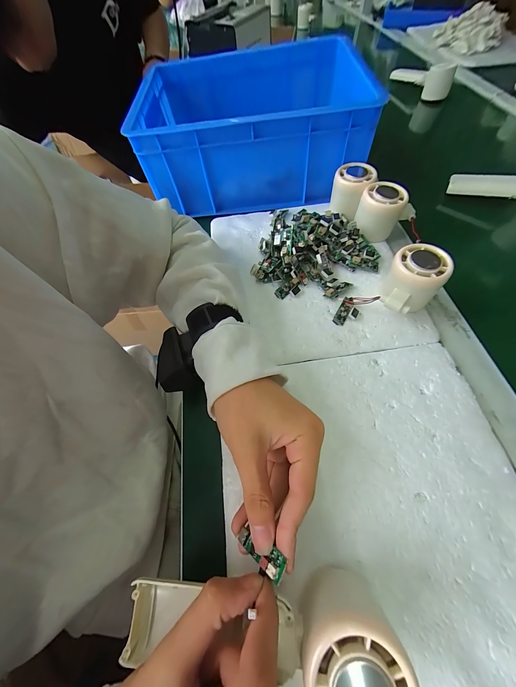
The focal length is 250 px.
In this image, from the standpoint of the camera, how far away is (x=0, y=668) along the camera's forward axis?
199 millimetres

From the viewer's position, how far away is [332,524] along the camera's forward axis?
202 mm

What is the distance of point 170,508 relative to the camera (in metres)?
0.320

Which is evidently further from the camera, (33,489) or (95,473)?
(95,473)

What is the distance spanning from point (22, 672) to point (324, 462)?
0.424 metres

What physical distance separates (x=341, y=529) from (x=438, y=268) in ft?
0.846

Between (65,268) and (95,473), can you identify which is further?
(95,473)

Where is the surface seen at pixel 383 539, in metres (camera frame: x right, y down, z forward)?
(0.098, 0.152, 0.195)

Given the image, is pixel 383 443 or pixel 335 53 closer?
pixel 383 443

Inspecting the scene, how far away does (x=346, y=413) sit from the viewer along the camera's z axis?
24.3cm

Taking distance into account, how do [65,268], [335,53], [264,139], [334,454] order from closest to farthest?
[65,268]
[334,454]
[264,139]
[335,53]

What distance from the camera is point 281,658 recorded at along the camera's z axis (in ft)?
0.472

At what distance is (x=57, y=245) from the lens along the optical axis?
18.4 cm

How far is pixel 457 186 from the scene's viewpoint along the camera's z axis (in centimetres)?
40.4

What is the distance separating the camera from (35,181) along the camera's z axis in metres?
0.167

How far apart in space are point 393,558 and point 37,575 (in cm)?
30.5

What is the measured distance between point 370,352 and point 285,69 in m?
0.524

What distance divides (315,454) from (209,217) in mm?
394

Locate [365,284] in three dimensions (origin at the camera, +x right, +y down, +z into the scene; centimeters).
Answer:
(13.8, -7.6, 32.2)

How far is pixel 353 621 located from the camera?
13.4 centimetres

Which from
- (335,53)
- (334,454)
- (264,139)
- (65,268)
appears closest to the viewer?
(65,268)

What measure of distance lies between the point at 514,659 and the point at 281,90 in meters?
0.766

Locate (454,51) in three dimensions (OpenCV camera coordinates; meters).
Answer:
(0.598, -0.890, 0.761)
